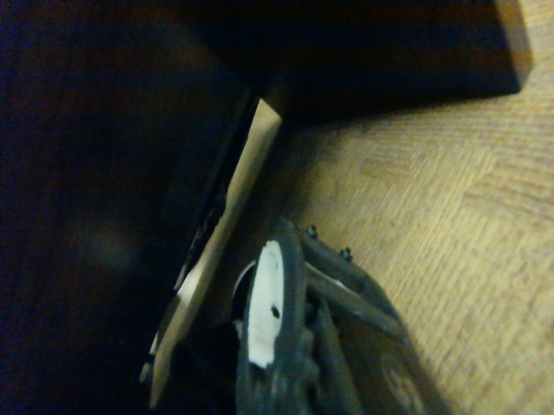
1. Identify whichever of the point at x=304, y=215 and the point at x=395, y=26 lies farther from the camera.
the point at x=304, y=215
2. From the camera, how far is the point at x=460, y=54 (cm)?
8 cm
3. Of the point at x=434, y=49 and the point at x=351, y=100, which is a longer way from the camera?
the point at x=351, y=100
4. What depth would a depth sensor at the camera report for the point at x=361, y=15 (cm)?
9 cm
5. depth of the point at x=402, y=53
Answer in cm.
10 cm
